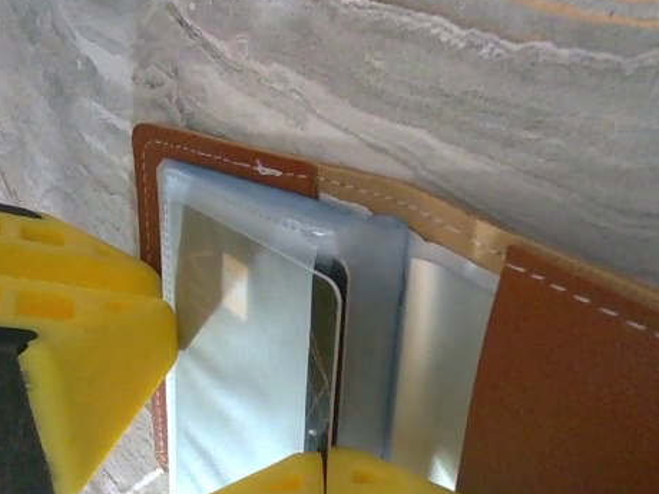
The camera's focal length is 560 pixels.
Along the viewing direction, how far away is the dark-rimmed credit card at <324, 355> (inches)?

The dark-rimmed credit card at <324, 355> sits about 3.5 inches away.

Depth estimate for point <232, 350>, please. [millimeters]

Looks like 109 millimeters.

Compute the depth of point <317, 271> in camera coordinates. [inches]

3.4 inches from the camera.

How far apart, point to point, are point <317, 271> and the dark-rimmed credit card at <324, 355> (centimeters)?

~1.4 centimeters

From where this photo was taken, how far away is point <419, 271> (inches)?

It's about 3.5 inches away.

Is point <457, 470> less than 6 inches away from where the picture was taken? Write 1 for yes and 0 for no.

1

